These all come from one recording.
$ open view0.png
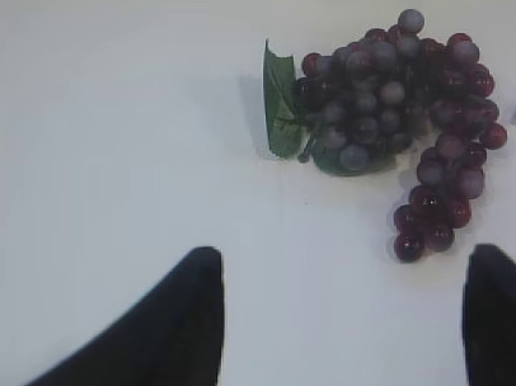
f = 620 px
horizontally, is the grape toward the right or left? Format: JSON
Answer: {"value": "right"}
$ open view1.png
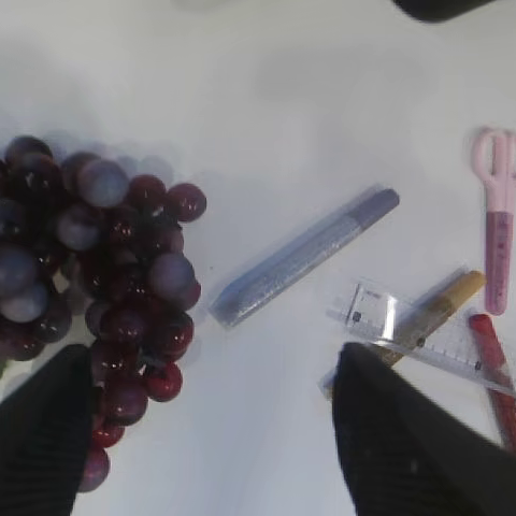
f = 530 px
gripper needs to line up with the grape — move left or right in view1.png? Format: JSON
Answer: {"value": "left"}
